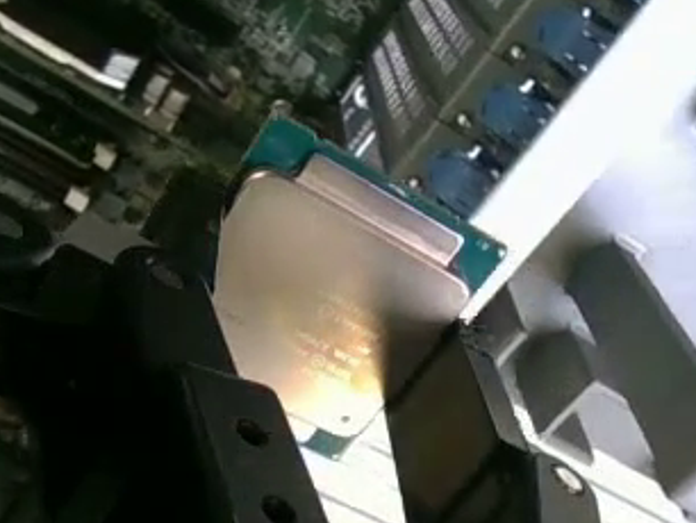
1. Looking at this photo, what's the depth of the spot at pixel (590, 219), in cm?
approximately 38.8 cm
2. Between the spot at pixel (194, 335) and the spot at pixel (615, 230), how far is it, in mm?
approximately 315 mm
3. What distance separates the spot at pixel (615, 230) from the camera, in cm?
approximately 39.1 cm
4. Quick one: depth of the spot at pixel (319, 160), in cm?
approximately 13.6 cm
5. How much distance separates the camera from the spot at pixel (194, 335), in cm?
approximately 10.5 cm
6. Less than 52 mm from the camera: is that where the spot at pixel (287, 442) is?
no
